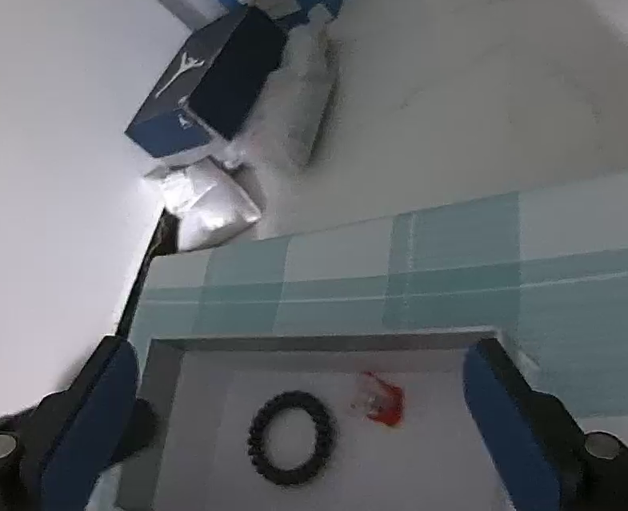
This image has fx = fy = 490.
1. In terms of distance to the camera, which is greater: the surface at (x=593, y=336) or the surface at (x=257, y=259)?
The surface at (x=257, y=259).
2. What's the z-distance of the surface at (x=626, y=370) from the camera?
About 0.167 m.
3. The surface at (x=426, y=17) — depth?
About 1.009 m.
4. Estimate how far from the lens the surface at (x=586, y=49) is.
About 0.724 m.
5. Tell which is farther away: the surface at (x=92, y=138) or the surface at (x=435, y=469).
The surface at (x=92, y=138).
